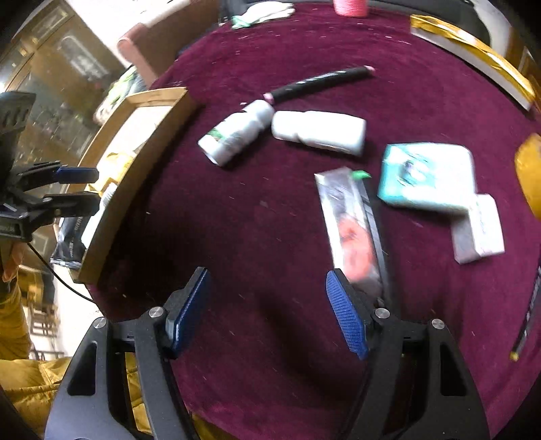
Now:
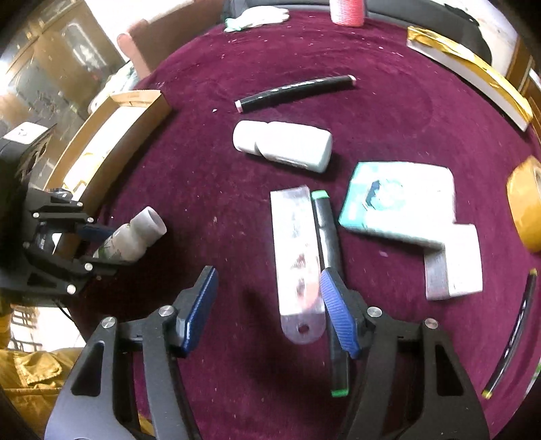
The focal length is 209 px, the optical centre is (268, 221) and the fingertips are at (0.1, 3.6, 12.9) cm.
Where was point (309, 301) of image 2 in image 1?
[362, 269]
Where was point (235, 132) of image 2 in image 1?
[274, 121]
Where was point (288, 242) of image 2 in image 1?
[337, 217]
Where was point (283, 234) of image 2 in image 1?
[332, 211]
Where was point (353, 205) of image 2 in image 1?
[391, 182]
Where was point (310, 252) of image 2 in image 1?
[359, 225]
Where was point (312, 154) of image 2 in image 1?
[349, 139]
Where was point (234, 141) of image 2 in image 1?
[272, 131]
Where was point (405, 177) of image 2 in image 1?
[431, 155]
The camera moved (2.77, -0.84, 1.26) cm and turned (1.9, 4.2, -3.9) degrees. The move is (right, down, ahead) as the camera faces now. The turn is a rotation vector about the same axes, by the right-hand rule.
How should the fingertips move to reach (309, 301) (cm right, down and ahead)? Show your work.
Same point in image 1: (362, 269)
Lens distortion: too large to triangulate
Depth by eye ≈ 12.3 cm
Right of the camera ≈ 2.6 cm
Down from the camera ≈ 5.0 cm
Offset = (right, down, depth) - fingertips = (2.6, 5.0, 12.3) - (0.1, 3.6, 12.9) = (2.5, 1.4, -0.6) cm
Between the fingers? maybe
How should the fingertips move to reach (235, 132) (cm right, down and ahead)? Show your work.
Same point in image 1: (274, 121)
Lens distortion: too large to triangulate
Depth by eye ≈ 16.7 cm
Right of the camera ≈ -2.8 cm
Down from the camera ≈ -7.7 cm
Offset = (right, down, depth) - fingertips = (-2.8, -7.7, 16.7) - (0.1, 3.6, 12.9) = (-2.9, -11.3, 3.8) cm
Between the fingers? no
